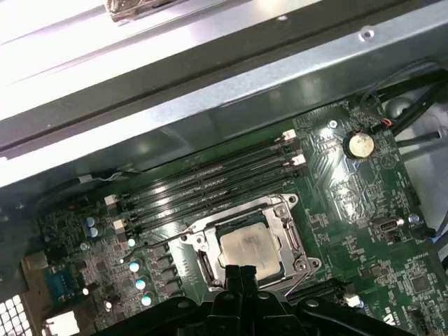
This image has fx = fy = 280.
What's the minimum gripper opening that fits around the coin battery (inches)? -> 1.0 inches.
So how far is the cpu at (x=245, y=245) from the coin battery at (x=360, y=145) (inches)? -> 4.8 inches.
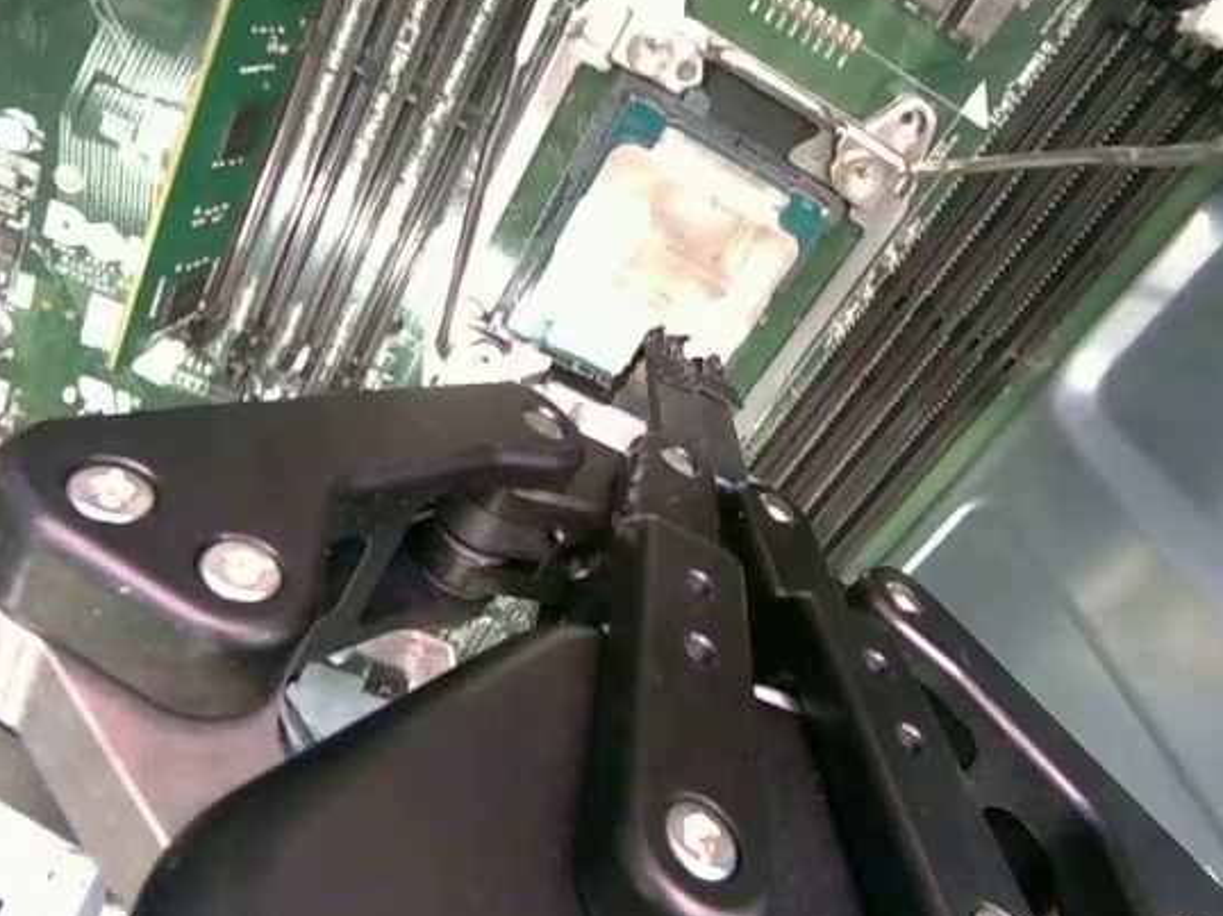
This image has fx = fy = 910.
What's the minimum gripper opening that fits around the cpu (inches)? -> 1.7 inches.
